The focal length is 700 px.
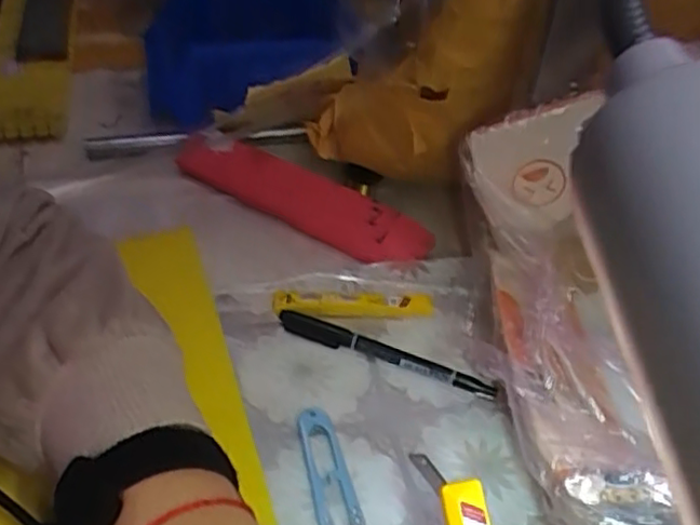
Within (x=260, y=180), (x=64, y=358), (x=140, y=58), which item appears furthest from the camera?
(x=140, y=58)

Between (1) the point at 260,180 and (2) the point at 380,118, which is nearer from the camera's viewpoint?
(2) the point at 380,118

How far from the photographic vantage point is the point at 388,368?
430mm

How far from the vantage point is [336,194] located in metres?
0.519

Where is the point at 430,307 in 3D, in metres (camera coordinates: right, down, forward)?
(0.054, 0.030, 0.474)

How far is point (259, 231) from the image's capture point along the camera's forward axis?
20.18 inches

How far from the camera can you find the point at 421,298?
0.472 metres

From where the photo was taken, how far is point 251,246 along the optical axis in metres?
0.498

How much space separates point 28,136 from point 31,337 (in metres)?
0.313

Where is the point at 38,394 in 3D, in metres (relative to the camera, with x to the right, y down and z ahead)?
(-0.133, 0.057, 0.300)

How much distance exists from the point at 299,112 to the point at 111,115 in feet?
0.559

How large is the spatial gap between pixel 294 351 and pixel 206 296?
6.6 cm

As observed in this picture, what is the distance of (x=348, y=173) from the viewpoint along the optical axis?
20.93 inches

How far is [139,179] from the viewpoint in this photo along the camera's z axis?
1.784 ft

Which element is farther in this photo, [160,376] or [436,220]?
[436,220]

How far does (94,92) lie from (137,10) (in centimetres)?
13.1

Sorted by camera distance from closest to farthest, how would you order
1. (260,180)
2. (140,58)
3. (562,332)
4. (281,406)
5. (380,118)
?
(562,332) → (281,406) → (380,118) → (260,180) → (140,58)

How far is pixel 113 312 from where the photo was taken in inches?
12.66

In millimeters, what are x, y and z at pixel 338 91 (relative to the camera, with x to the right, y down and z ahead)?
(-9, -130, 532)

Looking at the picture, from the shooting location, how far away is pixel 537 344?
35.2 centimetres

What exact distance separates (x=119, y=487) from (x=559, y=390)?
0.203 m

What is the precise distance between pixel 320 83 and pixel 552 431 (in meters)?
0.326
